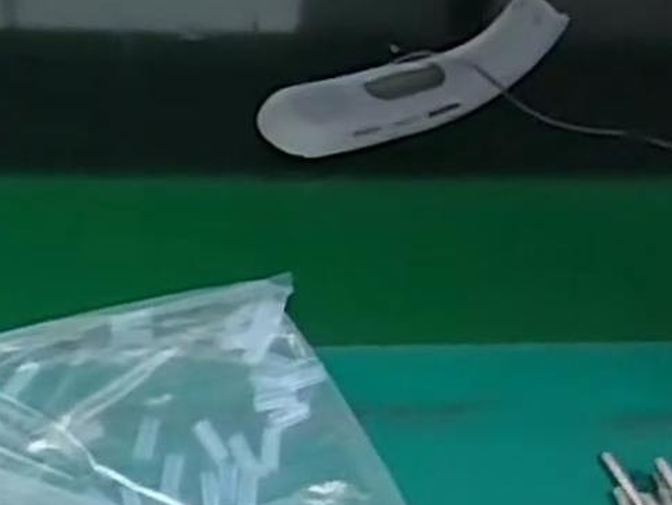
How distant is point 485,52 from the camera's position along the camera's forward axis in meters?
0.69

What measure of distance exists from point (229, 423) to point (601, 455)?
0.580 feet

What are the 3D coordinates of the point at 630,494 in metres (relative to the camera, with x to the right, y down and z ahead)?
(0.134, 0.111, 0.490)

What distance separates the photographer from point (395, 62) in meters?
0.69

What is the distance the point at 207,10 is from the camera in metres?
1.91

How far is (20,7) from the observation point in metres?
1.80

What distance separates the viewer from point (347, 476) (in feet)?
1.56

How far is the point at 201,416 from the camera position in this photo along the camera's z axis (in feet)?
1.58

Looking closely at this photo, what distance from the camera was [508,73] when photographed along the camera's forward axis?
2.230 feet

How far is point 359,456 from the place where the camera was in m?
0.48

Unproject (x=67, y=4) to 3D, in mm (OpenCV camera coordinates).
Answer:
(-471, -433, 1852)

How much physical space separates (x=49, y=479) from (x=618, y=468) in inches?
10.26

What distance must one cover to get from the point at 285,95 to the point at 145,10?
1321 millimetres

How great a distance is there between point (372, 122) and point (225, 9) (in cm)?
132.7

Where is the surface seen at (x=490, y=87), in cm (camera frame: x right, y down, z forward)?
(9.7, -10.4, 68.1)

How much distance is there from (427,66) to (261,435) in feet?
0.99

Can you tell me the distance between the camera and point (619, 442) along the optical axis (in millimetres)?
509
